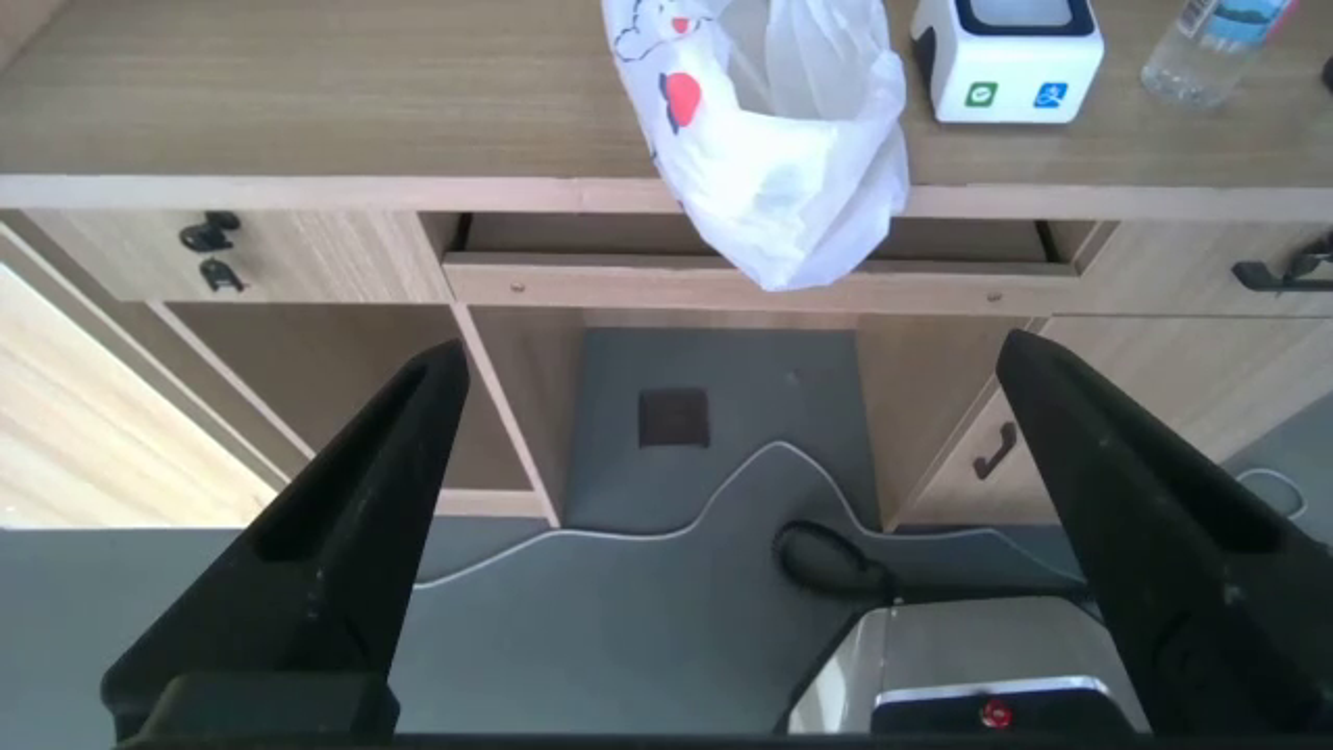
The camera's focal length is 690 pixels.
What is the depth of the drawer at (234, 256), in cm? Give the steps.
True size ~ 28.8 cm
Opposite edges: (71, 256), (436, 256)
Apparent size = 436 - 71 = 365 px
Distance = focal length * true size / apparent size = 690 * 28.8 / 365 = 54.4 cm
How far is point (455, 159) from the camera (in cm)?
44.6
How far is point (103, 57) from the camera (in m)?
0.514
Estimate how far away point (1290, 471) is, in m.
1.122
